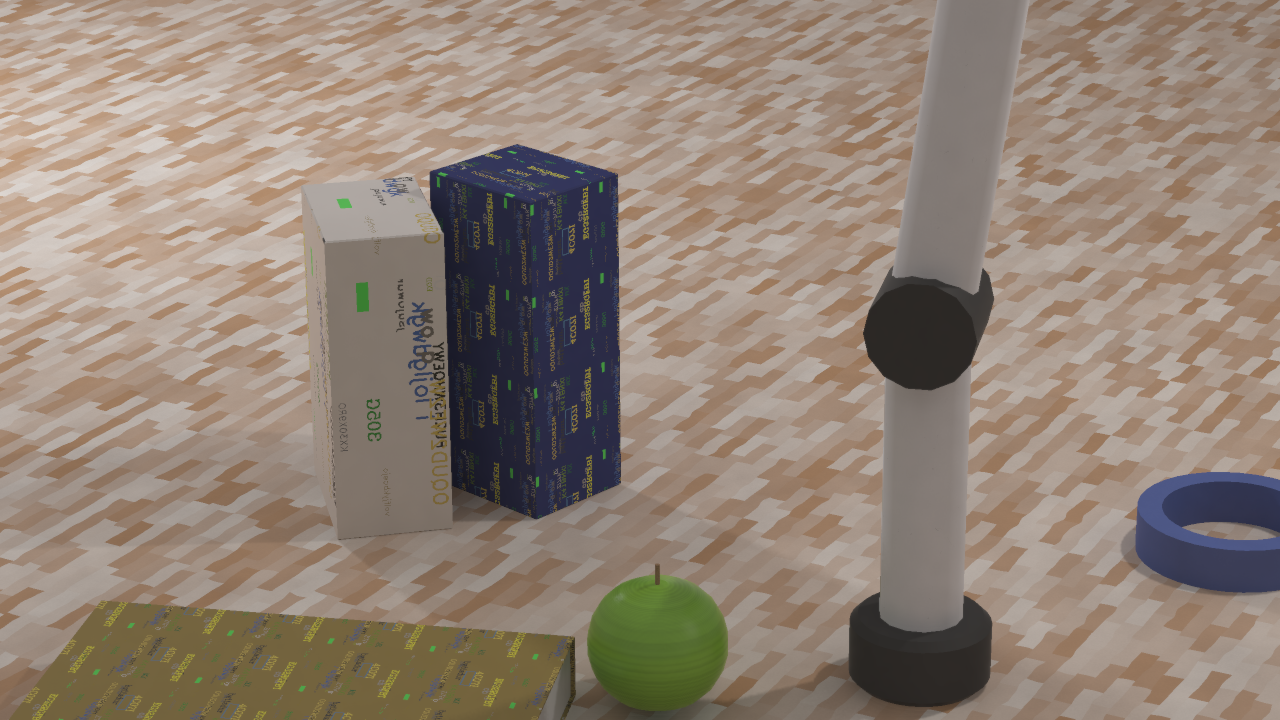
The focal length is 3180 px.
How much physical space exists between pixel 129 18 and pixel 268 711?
1348mm

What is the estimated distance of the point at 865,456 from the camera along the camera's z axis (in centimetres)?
182.2

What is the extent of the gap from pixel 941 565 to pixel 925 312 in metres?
0.13

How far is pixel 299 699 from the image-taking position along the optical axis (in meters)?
1.48

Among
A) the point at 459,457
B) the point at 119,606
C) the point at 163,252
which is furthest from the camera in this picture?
the point at 163,252

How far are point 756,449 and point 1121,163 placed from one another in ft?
1.96

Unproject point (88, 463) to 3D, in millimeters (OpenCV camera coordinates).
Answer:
(-316, 59, 1820)

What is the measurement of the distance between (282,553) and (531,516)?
13.9 cm

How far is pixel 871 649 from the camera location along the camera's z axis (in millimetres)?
1533

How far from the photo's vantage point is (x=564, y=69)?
100.71 inches

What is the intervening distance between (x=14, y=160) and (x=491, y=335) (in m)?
0.74

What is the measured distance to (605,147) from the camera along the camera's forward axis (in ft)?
7.76

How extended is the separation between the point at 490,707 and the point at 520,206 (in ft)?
1.05

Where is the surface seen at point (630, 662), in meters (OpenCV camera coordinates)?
(-0.004, 0.143, 1.502)

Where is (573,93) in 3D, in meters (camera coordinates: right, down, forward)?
(-0.052, -0.209, 2.496)

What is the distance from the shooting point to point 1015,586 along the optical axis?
5.449ft

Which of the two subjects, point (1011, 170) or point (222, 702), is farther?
point (1011, 170)

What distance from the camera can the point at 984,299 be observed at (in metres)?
1.49

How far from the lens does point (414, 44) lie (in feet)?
8.63

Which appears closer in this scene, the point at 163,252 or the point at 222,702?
the point at 222,702

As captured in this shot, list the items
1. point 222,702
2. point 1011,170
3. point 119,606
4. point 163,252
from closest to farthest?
point 222,702
point 119,606
point 163,252
point 1011,170

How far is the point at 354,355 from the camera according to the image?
1.68 metres

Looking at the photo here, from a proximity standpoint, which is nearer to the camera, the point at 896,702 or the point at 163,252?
the point at 896,702
